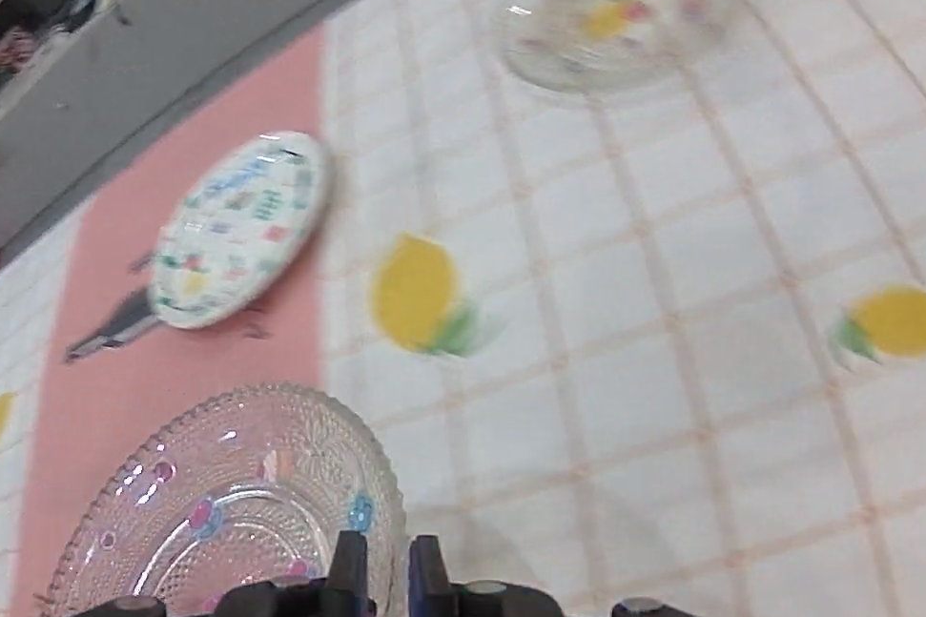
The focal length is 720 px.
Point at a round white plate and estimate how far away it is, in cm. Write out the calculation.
Location: (238, 229)
Edges: (163, 321), (314, 137)
Span in the image = √((314 - 163)² + (321 - 137)²) = 238 px
True span ≈ 14.8 cm
Depth = focal length × true span / span in the image = 720 × 14.8 / 238 = 44.8 cm
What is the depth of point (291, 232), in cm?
40.0
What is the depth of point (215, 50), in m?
1.47
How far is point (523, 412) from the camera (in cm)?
28.2
